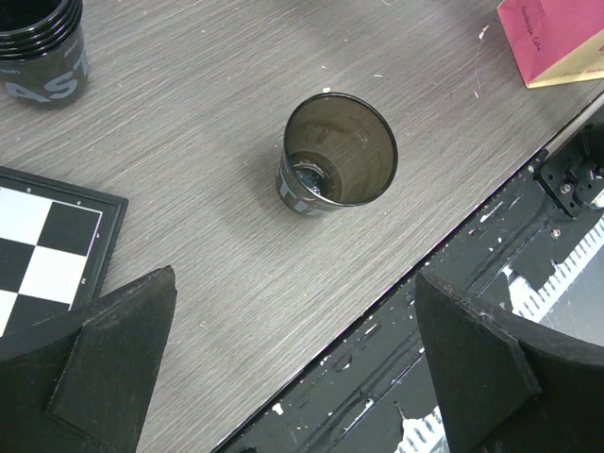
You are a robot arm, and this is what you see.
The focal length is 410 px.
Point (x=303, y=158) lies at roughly 37.7 cm from the camera.
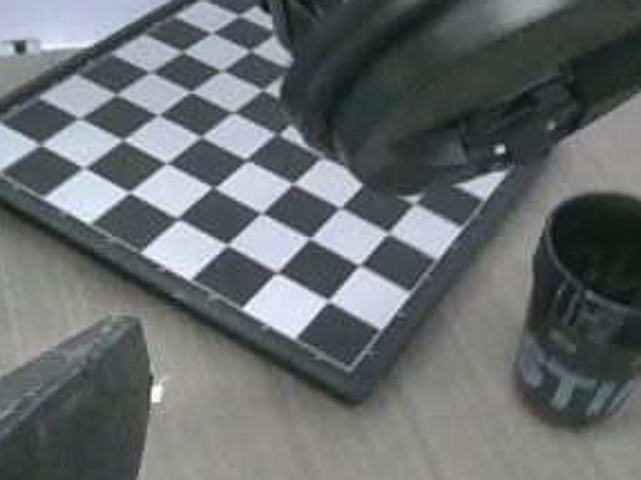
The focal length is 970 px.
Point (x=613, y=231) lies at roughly 51.7 cm from the camera.
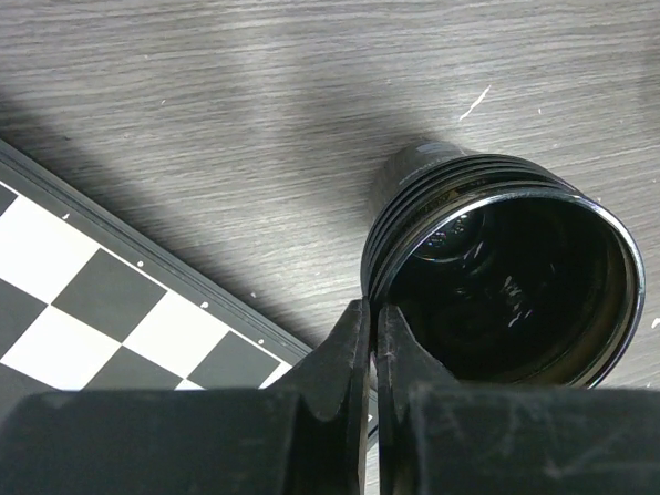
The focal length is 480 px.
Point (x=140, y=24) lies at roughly 21.2 cm from the camera.
